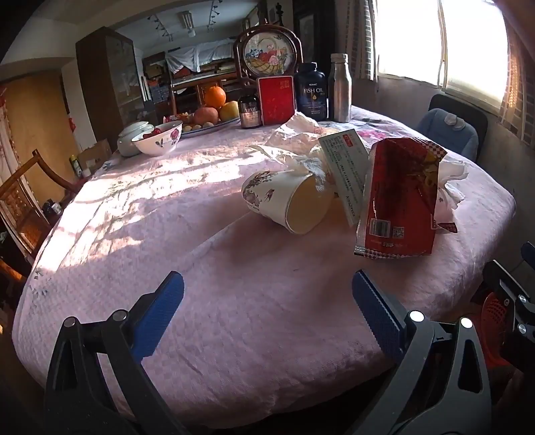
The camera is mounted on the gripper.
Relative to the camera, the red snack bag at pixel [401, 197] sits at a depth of 14.7 cm.
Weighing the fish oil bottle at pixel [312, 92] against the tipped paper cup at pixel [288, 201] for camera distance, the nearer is the tipped paper cup.
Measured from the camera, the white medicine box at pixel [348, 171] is 19.0 cm away.
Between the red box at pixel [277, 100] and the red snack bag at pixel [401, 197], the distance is 47.7 cm.
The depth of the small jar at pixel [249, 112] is 51.7 cm.
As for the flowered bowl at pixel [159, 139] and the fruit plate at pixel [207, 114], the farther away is the fruit plate.
